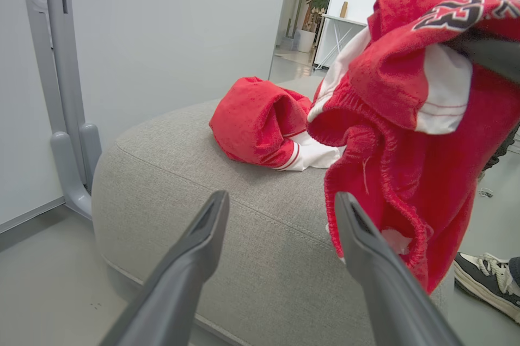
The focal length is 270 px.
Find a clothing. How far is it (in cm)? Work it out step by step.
Location: (258, 122)
Endpoints: (265, 166), (290, 90)
Apparent span = sqrt((290 - 265)**2 + (166 - 90)**2) = 80 px
True span ~ 9.4 cm
Depth = focal length * true span / apparent span = 270 * 9.4 / 80 = 31.7 cm
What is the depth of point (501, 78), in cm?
14.5
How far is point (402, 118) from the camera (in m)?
0.146
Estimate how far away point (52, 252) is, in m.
0.560
